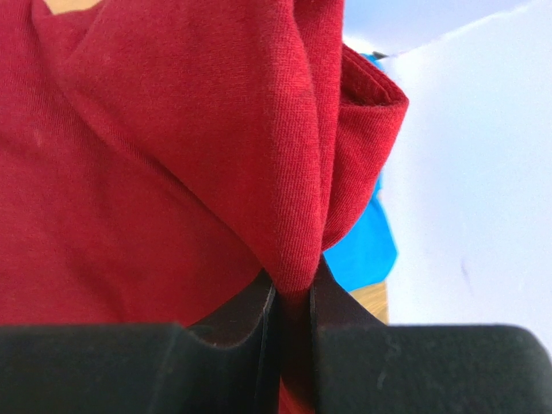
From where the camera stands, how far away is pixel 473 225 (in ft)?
1.255

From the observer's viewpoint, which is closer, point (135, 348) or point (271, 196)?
point (135, 348)

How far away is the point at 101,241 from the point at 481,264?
0.362 metres

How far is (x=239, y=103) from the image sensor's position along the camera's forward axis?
11.8 centimetres

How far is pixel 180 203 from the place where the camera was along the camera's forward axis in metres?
0.158

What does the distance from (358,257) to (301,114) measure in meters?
0.261

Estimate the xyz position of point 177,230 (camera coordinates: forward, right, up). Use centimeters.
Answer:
(16.2, -4.1, -1.0)

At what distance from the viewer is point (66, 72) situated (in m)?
0.155

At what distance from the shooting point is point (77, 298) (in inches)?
7.12

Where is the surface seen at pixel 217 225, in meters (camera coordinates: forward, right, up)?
(0.153, -0.023, -0.007)

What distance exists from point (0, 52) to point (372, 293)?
36.1cm

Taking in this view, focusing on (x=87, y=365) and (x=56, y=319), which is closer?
(x=87, y=365)

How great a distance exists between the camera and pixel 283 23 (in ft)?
0.349

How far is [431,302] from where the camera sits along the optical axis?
414mm

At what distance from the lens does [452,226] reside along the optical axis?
398mm

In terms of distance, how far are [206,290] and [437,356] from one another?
0.453 ft

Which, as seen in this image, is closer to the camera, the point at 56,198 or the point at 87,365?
the point at 87,365
